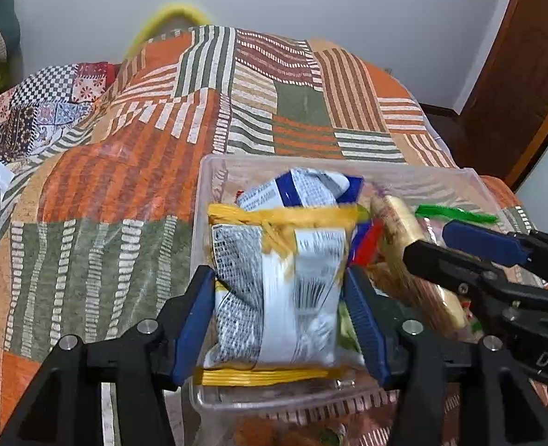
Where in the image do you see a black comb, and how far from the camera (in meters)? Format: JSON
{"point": null, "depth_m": null}

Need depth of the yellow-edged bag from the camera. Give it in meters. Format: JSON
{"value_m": 0.104}

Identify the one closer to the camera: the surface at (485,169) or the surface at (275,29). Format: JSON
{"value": "surface at (275,29)"}

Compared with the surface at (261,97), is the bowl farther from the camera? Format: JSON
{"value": null}

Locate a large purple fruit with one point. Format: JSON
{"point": null}

